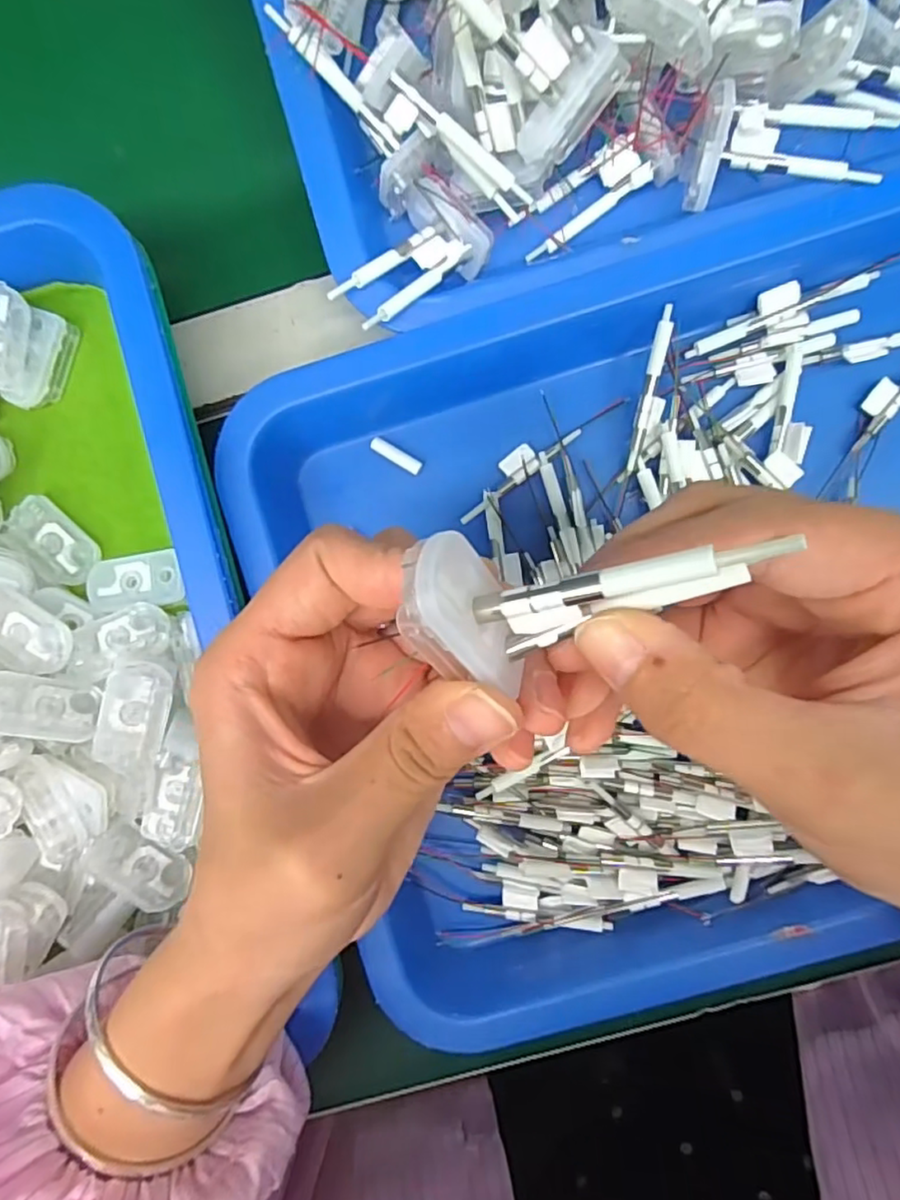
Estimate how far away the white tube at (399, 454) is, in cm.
25.5
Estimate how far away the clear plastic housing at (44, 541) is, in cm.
24.4
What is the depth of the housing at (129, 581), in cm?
24.2
